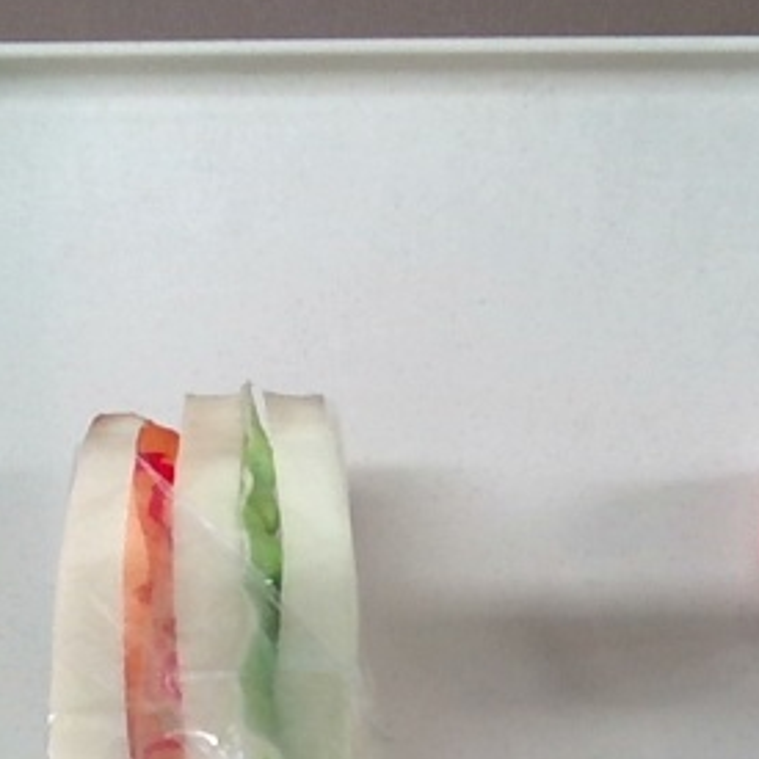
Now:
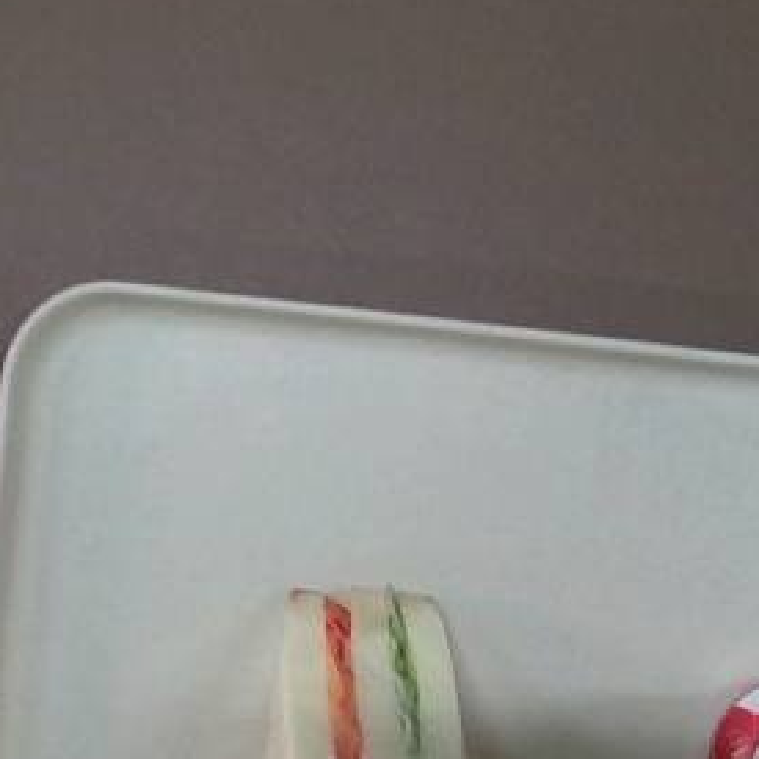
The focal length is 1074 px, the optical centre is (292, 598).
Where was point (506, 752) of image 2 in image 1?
[523, 568]
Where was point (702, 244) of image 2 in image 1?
out of view
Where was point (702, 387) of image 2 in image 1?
[722, 91]
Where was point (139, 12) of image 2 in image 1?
out of view
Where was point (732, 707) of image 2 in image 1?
out of view
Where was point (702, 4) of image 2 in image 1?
out of view
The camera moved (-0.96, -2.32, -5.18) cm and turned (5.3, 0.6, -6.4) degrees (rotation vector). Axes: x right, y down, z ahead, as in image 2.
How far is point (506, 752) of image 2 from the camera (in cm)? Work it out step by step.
Same point in image 1: (523, 568)
Lens distortion: small
With the camera's turn undone = (523, 568) rotated by (-5.3, -0.6, 6.4) degrees = (508, 693)
Parallax in y = 693 − 752 = -59 px
Pixels from centre = 693 − 598 = 95 px
Depth = (focal length × move down − pixels from centre × move ahead) ÷ parallax = (1074 × (-2.32) − 95 × (-5.18)) ÷ (-59) = (-2491.68 − (-492.1)) ÷ (-59) = -1999.58 ÷ (-59) = 33.9 cm
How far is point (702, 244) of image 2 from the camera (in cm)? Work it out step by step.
Same point in image 1: out of view, so can't triangulate
Depth by eye ≈ 31.8 cm
